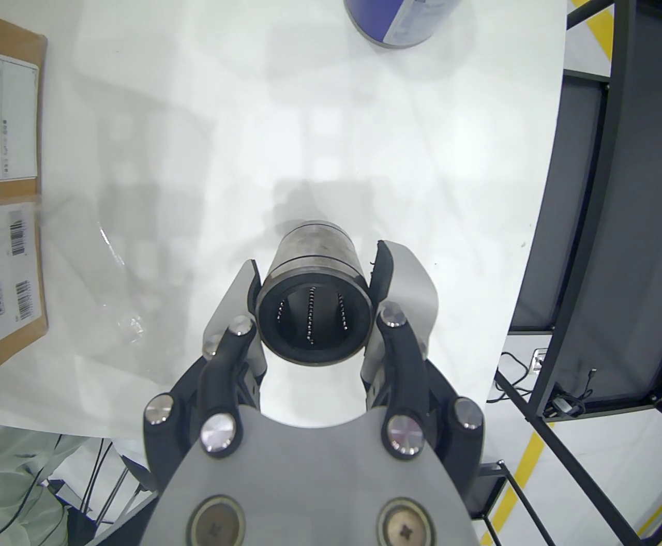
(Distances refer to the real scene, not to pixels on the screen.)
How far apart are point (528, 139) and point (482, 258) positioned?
89 mm

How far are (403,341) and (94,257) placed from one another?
9.17 inches

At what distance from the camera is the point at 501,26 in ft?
0.455

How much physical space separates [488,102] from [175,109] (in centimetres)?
20.6

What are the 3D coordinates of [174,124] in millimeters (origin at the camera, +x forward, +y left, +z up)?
(156, 100, 92)

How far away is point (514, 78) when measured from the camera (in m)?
0.149

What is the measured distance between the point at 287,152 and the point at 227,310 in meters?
0.115

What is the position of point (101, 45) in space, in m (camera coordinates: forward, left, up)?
(0.138, 0.143, 0.140)

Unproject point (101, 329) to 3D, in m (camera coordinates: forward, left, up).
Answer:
(0.205, 0.196, -0.057)

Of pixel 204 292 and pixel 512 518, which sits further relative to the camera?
pixel 512 518

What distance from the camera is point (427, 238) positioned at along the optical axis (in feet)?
0.605

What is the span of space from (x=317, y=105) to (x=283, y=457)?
6.99 inches

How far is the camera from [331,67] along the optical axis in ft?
0.485

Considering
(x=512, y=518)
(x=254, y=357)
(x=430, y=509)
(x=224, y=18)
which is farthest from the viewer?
(x=512, y=518)

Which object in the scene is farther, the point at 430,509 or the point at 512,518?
the point at 512,518

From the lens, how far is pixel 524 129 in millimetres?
159

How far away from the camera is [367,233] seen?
0.183 metres

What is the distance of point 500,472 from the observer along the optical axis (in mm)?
1037

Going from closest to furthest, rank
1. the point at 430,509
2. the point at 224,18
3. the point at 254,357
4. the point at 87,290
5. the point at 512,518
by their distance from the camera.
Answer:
the point at 430,509 → the point at 254,357 → the point at 224,18 → the point at 87,290 → the point at 512,518

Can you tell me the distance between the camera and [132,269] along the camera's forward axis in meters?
0.188

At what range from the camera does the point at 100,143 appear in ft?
0.517

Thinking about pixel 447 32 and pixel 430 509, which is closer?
pixel 430 509

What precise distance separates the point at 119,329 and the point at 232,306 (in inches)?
7.11
